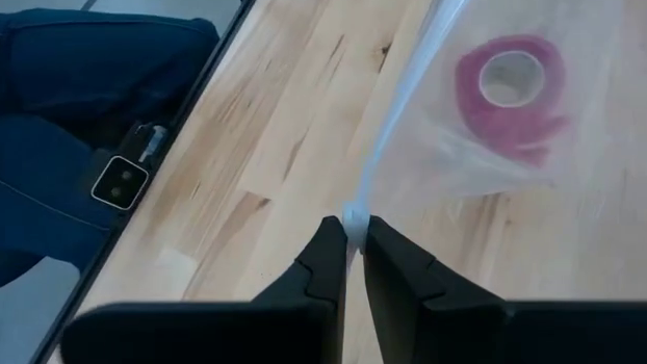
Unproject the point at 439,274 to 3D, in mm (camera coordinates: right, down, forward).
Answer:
(23, 19, 68)

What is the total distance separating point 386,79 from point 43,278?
54.82 inches

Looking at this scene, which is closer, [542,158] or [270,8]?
[542,158]

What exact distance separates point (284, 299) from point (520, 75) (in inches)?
11.45

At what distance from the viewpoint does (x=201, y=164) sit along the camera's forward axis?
33.4cm

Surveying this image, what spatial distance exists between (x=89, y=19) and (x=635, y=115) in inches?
27.96

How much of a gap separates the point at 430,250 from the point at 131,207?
0.280m

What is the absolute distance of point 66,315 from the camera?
0.310 meters

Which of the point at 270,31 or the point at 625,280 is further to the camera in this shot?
the point at 270,31

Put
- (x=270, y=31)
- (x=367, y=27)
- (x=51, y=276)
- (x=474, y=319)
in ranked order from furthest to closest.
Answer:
(x=51, y=276) > (x=270, y=31) > (x=367, y=27) > (x=474, y=319)

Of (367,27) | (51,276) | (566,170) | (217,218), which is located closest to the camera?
(566,170)

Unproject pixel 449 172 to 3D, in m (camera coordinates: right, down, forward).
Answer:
(0.096, -0.008, 0.258)

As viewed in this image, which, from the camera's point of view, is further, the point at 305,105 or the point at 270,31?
the point at 270,31

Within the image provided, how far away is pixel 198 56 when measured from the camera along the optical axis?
55.4 cm

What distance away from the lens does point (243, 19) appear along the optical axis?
400mm

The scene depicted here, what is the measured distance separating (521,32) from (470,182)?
0.144m

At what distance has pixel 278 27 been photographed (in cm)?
37.9

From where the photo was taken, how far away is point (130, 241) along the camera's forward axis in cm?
32.2

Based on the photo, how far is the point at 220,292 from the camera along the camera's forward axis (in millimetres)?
279

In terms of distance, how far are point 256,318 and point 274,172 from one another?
0.911ft

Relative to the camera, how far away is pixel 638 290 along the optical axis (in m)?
0.207

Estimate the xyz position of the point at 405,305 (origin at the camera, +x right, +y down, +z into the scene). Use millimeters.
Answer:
(16, 25, 68)

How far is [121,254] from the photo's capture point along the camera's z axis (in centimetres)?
32.0
